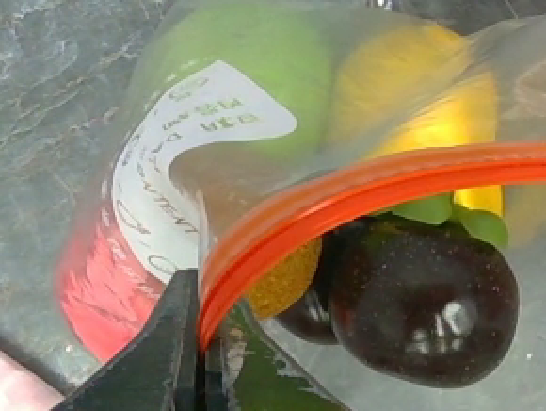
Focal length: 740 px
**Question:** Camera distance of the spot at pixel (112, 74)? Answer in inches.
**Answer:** 13.5 in

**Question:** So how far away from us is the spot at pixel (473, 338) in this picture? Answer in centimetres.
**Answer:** 24.4 cm

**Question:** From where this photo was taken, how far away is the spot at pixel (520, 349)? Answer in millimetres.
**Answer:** 354 mm

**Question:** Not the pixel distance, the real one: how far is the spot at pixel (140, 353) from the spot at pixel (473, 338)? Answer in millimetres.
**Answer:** 168 mm

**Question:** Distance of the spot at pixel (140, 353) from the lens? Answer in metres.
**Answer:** 0.099 m

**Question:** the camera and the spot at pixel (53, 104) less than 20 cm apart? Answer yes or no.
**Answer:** no

